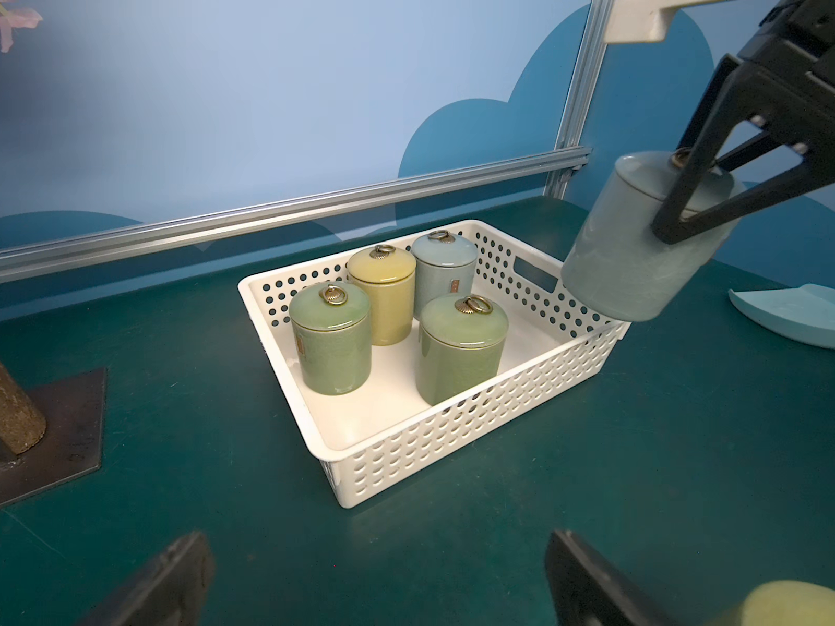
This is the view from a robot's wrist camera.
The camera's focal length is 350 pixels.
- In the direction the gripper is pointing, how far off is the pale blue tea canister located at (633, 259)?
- 0.163 m more.
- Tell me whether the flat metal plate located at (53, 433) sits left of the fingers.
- Yes
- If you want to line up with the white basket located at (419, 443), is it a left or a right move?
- Easy: right.
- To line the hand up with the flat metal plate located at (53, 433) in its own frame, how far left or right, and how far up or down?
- It's 0.300 m left and 0.130 m down.
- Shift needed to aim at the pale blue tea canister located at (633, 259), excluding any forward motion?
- 0.165 m right and 0.027 m up, roughly.
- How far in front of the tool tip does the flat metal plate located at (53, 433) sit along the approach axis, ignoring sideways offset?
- Still 0.187 m.
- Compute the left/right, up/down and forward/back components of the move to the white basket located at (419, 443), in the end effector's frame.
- Move the gripper 0.028 m right, 0.096 m down and 0.137 m forward.
